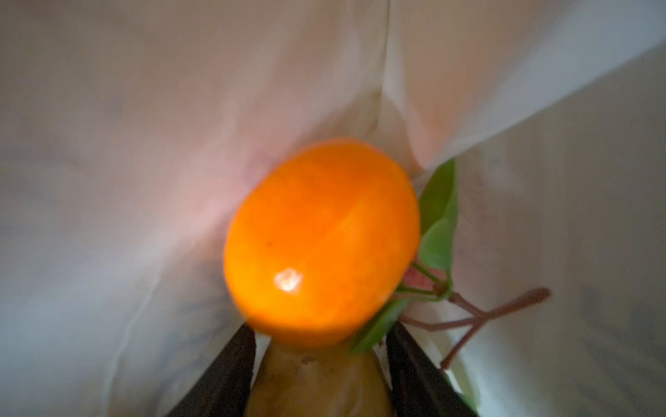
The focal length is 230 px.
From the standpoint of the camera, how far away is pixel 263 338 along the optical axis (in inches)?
3.50

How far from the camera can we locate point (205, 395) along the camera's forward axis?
0.202 ft

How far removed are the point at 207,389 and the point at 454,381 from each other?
0.426 ft

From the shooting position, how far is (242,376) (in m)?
0.08

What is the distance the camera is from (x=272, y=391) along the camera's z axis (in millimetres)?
72

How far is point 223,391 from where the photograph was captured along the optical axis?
66 mm

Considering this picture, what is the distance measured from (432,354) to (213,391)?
0.380ft

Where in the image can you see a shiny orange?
(321, 245)

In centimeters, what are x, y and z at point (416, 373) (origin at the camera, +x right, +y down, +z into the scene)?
(2.8, 4.7, 6.9)

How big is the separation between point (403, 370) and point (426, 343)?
0.202 feet

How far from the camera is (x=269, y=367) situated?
7.8 cm

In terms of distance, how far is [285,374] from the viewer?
0.07 metres

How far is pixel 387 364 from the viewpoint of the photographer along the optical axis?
8.8 centimetres

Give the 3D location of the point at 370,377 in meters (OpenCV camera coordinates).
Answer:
(0.016, 0.052, 0.074)
